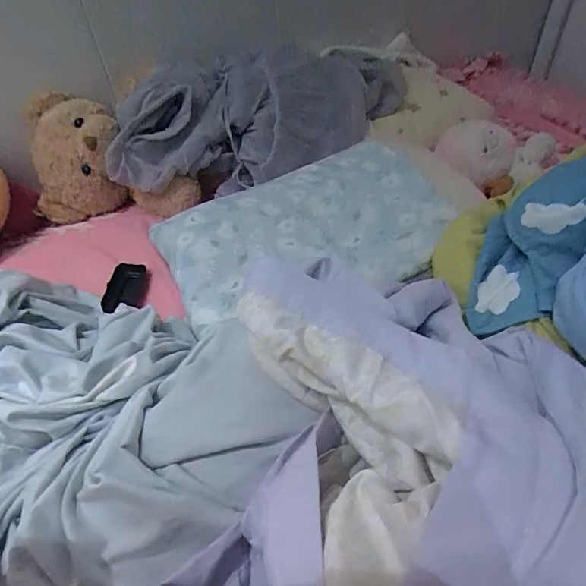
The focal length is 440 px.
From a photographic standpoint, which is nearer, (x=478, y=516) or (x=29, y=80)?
(x=478, y=516)

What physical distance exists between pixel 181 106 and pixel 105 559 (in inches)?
29.97

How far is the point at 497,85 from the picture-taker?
129.8cm

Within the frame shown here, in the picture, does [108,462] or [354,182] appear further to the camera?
[354,182]

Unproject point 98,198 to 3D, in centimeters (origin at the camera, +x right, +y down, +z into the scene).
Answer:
(-40.4, -19.6, 90.5)

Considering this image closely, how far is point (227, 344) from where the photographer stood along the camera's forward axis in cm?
43.6

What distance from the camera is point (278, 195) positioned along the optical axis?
0.72m

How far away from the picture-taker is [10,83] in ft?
2.88

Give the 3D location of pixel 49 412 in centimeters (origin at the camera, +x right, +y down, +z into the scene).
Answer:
(-24.3, 11.9, 43.5)

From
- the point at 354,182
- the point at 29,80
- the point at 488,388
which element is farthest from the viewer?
the point at 29,80

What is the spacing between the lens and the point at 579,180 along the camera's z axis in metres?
0.49

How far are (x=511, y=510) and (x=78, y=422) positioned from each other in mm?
395

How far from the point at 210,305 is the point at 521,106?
4.100 ft

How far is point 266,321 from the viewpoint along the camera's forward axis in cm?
38.8

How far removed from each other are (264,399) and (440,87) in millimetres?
921

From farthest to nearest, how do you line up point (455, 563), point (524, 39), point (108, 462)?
point (524, 39)
point (108, 462)
point (455, 563)

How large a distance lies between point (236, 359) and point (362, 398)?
0.14 meters

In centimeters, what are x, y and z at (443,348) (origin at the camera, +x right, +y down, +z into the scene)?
(13.0, 4.7, 37.6)

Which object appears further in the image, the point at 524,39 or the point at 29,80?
the point at 524,39

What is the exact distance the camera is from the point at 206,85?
2.783ft

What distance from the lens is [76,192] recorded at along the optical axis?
0.90 metres

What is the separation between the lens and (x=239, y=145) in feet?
2.76

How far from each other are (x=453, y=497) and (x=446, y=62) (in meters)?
1.29
